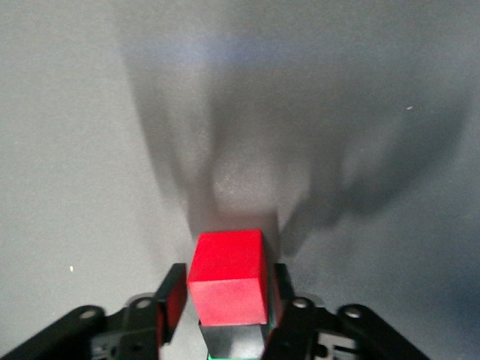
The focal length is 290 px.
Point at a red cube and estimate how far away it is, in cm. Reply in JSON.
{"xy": [227, 277], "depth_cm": 13.1}
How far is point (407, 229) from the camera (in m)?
0.15
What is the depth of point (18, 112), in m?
0.13
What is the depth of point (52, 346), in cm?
9.1
